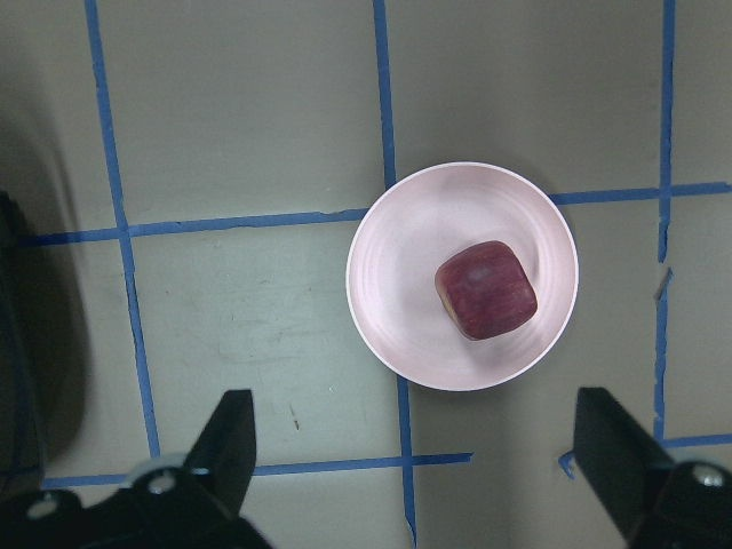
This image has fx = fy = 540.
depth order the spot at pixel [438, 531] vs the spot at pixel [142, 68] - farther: The spot at pixel [438, 531]
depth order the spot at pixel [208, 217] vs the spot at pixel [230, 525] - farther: The spot at pixel [208, 217]
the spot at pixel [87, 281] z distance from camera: 47.7 centimeters
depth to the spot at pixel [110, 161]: 46.0 centimeters
